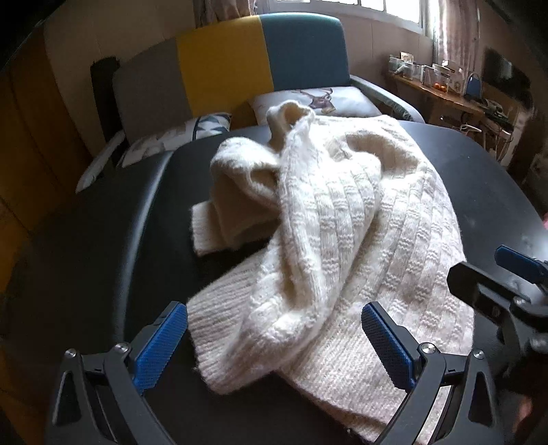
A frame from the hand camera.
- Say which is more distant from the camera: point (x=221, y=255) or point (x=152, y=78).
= point (x=152, y=78)
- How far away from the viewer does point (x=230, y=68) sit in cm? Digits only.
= 66.7
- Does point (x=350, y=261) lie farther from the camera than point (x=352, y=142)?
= Nope.
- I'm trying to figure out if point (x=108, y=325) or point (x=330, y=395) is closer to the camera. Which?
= point (x=330, y=395)
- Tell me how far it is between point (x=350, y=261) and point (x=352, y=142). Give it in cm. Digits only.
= 19.6
